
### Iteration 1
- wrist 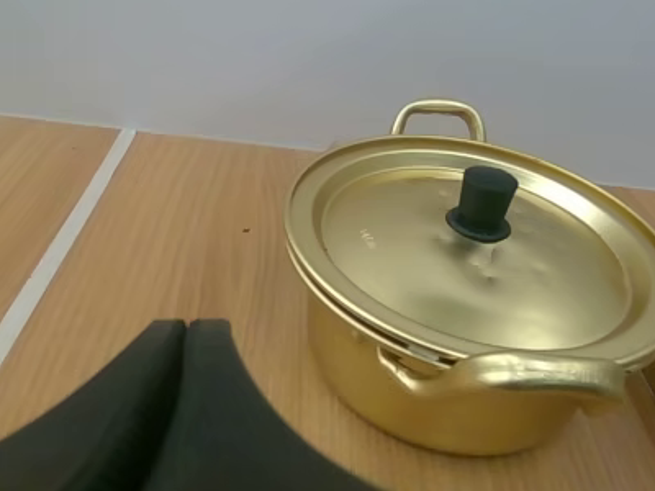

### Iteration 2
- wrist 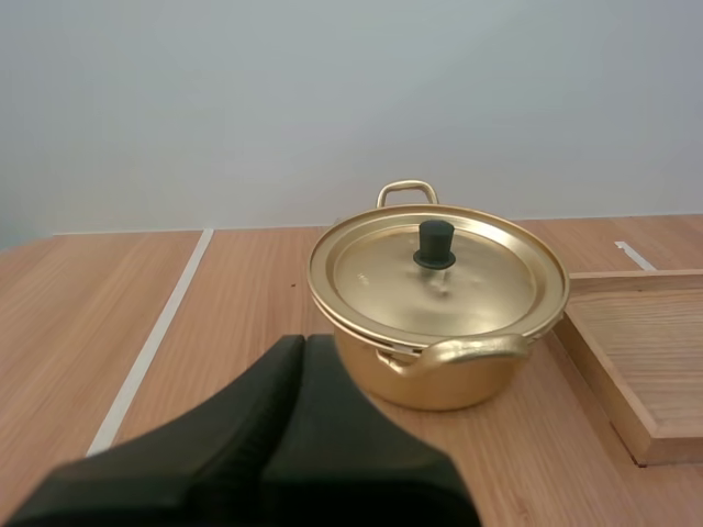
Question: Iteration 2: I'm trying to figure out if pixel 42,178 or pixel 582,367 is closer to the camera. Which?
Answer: Pixel 582,367.

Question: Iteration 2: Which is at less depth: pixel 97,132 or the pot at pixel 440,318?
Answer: The pot at pixel 440,318.

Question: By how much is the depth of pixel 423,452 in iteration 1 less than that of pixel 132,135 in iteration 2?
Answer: 5.9 inches.

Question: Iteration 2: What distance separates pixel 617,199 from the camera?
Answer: 19.5 inches.

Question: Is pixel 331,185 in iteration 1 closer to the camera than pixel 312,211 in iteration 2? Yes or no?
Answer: Yes.

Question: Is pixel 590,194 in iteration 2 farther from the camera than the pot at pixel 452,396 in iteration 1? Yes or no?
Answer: Yes.

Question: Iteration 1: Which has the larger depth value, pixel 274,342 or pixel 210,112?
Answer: Pixel 210,112.

